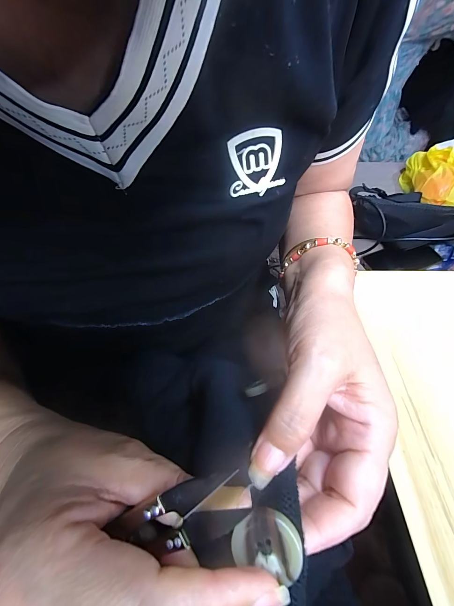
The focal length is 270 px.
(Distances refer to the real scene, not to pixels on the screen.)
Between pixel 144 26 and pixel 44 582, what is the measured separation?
18.6 centimetres

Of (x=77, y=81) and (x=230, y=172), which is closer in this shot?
(x=77, y=81)

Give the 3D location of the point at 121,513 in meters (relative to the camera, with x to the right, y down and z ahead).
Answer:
(-0.044, 0.088, 0.114)

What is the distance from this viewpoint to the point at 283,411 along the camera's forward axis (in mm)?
125

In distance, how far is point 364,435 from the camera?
4.88 inches

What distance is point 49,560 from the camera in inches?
3.31

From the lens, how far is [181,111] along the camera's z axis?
130 mm

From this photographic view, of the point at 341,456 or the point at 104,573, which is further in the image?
the point at 341,456

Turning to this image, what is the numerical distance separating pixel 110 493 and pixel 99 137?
15.7cm

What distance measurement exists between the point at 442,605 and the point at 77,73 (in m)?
0.369

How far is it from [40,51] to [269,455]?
201 millimetres

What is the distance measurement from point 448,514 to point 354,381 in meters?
0.176

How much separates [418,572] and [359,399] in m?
0.169

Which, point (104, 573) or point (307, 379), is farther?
point (307, 379)

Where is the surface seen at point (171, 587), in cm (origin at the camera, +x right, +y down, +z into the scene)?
(-1.7, 8.9, 8.5)

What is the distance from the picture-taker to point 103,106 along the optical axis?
113 millimetres

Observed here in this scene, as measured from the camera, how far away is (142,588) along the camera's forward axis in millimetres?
83

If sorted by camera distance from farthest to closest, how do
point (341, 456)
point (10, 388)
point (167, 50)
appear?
point (10, 388)
point (341, 456)
point (167, 50)

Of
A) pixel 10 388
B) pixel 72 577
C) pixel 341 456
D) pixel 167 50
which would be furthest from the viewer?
pixel 10 388

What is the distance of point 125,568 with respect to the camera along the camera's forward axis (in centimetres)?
8.6

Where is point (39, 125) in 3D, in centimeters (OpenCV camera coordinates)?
(-8.1, -7.6, 11.7)

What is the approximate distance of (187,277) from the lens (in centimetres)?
20.7

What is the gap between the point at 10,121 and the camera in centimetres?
11.9
